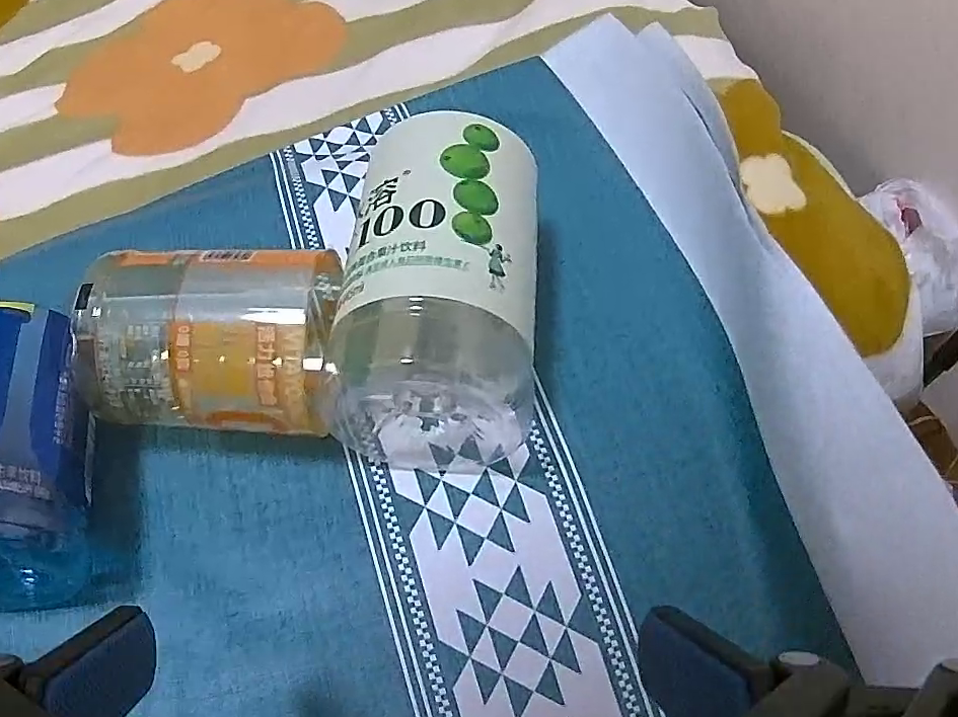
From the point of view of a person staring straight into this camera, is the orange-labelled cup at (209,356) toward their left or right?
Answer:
right
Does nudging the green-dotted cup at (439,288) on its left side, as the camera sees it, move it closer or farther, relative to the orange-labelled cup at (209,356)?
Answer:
farther
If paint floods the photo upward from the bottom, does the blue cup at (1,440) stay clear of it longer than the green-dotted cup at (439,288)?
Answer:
no
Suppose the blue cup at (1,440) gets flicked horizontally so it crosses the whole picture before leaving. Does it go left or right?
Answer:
right
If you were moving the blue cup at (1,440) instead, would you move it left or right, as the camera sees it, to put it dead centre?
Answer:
right
